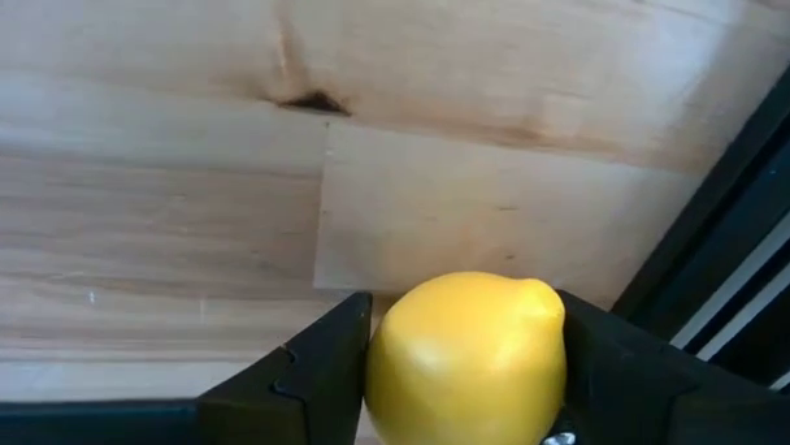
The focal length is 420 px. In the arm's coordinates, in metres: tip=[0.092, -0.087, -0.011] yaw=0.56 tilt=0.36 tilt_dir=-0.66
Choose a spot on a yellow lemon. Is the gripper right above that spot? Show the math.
Yellow lemon: pixel (467, 364)
Going straight down, the gripper lands at: (464, 306)
Offset right in the picture ≈ -0.006 m
Offset up in the picture ≈ 0.017 m (measured in the arm's xy plane; from this camera angle, the point appears below the landing spot)
Picture right, in the arm's axes = (cos(yaw), sin(yaw)) = (cos(0.56), sin(0.56)) = (0.847, 0.531)
Picture up, in the arm's axes = (-sin(yaw), cos(yaw)) = (-0.531, 0.847)
Move = offset right * picture right + offset up * picture up = -0.006 * (0.847, 0.531) + 0.017 * (-0.531, 0.847) = (-0.014, 0.011) m
Target = tip + move = (0.092, -0.087) + (-0.014, 0.011) = (0.078, -0.076) m
Length of the move = sqrt((-0.014)^2 + 0.011^2) = 0.018 m
Lined up (within 0.02 m)? 0.018 < 0.02, so yes
